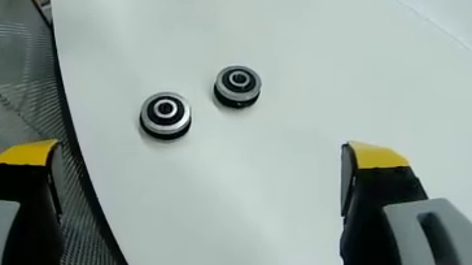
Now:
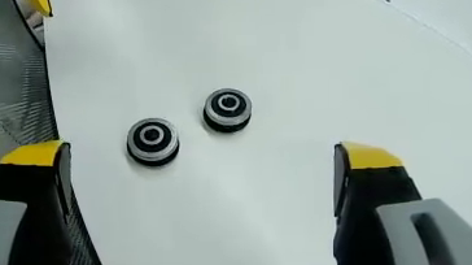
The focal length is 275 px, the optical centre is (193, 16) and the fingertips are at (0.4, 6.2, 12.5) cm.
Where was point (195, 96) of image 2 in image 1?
[205, 72]
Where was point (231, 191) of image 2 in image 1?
[241, 166]
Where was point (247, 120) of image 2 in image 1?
[256, 96]
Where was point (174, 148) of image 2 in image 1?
[187, 122]
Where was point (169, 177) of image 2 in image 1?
[181, 151]
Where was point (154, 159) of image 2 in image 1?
[167, 132]
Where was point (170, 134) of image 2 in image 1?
[183, 108]
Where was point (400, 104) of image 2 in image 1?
[399, 94]
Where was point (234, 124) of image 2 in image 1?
[244, 99]
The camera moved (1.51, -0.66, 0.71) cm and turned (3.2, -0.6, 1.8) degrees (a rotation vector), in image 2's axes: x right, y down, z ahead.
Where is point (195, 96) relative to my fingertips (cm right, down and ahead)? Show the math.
In image 1: (205, 72)
Lens distortion: small
Without the rotation = (205, 72) rotated by (-3.2, 0.6, -1.8) degrees = (210, 88)
Shift in x = 210 - 195 = 15 px
Pixels from centre = 210 - 193 = 17 px
Depth = (focal length * move right - pixels from centre * move ahead) / shift = (275 * 1.51 - 17 * 0.71) / 15 = (415.25 - 12.07) / 15 = 403.18 / 15 = 26.9 cm
Right of the camera: about 0.1 cm
Down from the camera: about 8.1 cm
From the fingertips = (right, down, depth) - fingertips = (0.1, 8.1, 26.9) - (0.4, 6.2, 12.5) = (-0.3, 1.9, 14.4) cm
Between the fingers? no
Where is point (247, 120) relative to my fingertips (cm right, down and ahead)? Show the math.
In image 1: (256, 96)
Lens distortion: small
Without the rotation = (256, 96) rotated by (-3.2, 0.6, -1.8) degrees = (263, 111)
Shift in x = 263 - 247 = 16 px
Pixels from centre = 263 - 193 = 70 px
Depth = (focal length * move right - pixels from centre * move ahead) / shift = (275 * 1.51 - 70 * 0.71) / 16 = (415.25 - 49.7) / 16 = 365.55 / 16 = 22.8 cm
Right of the camera: about 4.7 cm
Down from the camera: about 9.1 cm
From the fingertips = (right, down, depth) - fingertips = (4.7, 9.1, 22.8) - (0.4, 6.2, 12.5) = (4.3, 2.9, 10.3) cm
Between the fingers? no
